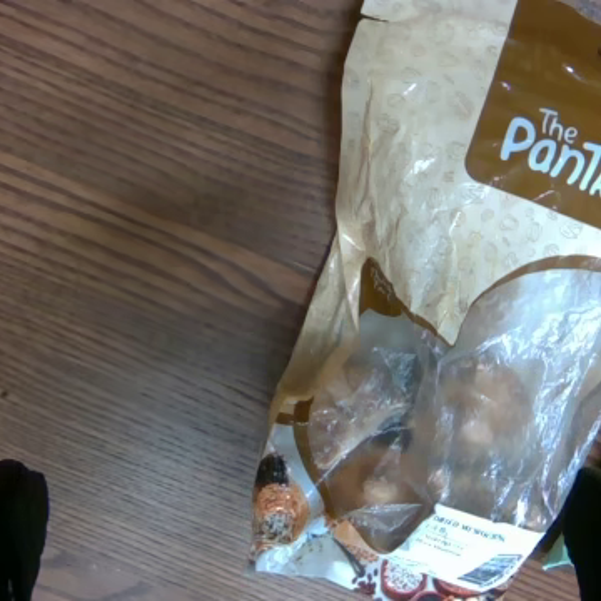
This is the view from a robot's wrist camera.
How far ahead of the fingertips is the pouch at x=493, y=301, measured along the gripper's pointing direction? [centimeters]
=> 8.3
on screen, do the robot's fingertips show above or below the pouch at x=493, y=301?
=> below
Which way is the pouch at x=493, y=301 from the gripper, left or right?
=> right
